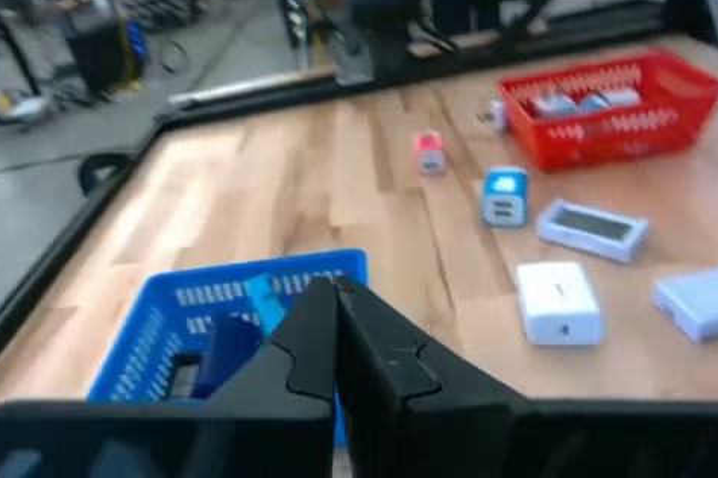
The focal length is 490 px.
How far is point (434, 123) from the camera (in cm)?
57.0
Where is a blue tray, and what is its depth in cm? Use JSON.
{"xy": [184, 296], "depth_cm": 34.4}
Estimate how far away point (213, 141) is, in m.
0.69
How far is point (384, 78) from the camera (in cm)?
69.2
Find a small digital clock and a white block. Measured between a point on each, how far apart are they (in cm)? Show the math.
Small digital clock: at (606, 234), depth ≈ 33.6 cm
White block: at (559, 302), depth ≈ 28.0 cm
Difference in the image plane ≈ 7.3 cm
Depth difference = 33.6 - 28.0 = 5.6 cm
Total distance = √(difference in the image plane² + depth difference²) = √(7.3² + 5.6²) = 9.2 cm
